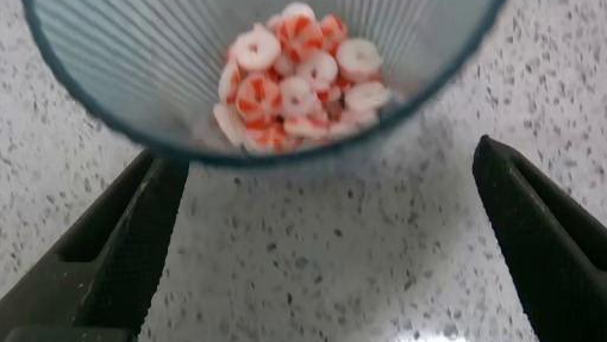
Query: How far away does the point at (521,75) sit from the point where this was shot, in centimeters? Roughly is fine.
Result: 16 cm, roughly.
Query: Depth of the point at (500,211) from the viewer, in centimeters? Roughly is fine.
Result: 11 cm.
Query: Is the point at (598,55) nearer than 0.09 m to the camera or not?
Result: Nope
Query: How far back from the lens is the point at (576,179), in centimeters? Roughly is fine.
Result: 16 cm or so.
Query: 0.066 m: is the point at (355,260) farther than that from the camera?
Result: Yep
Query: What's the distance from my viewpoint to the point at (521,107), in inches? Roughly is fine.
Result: Estimated at 6 in.
